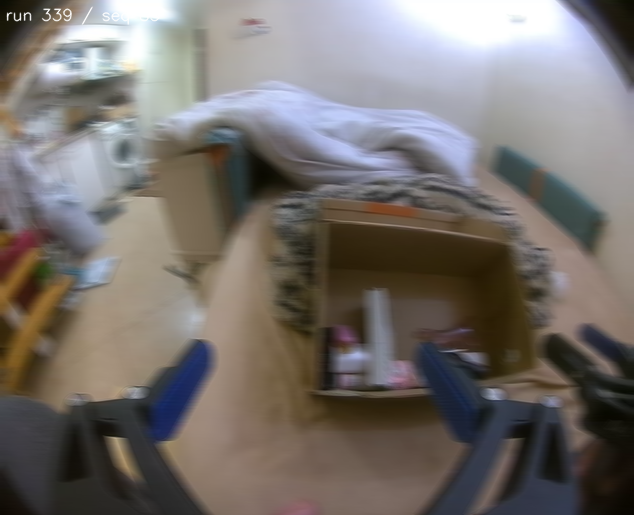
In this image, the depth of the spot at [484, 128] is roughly 1356 mm.
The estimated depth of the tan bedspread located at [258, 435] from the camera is 222 mm.
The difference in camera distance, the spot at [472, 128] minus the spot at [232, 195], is 836 mm.
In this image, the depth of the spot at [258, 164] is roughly 643 mm.
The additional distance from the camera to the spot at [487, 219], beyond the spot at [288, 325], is 130 mm.
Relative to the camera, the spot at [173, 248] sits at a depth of 1242 mm.
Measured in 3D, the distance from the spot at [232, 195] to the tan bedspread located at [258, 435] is 505 mm.
